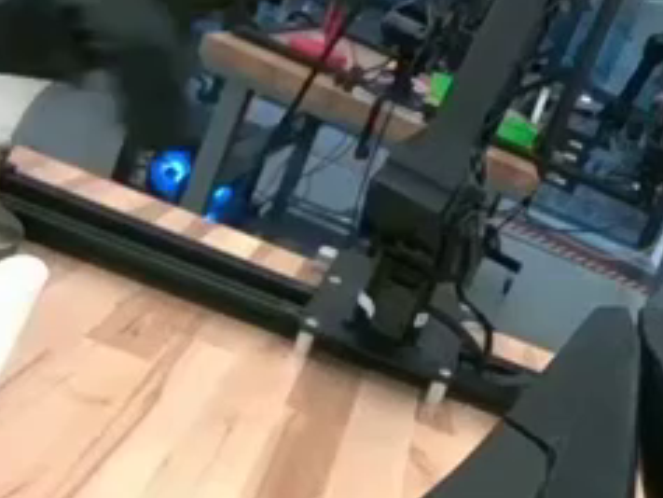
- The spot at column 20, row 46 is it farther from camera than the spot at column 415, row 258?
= no
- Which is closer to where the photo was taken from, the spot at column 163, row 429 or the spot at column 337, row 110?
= spot at column 163, row 429
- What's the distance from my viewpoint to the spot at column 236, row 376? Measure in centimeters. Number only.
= 63
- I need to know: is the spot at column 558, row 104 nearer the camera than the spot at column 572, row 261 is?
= yes
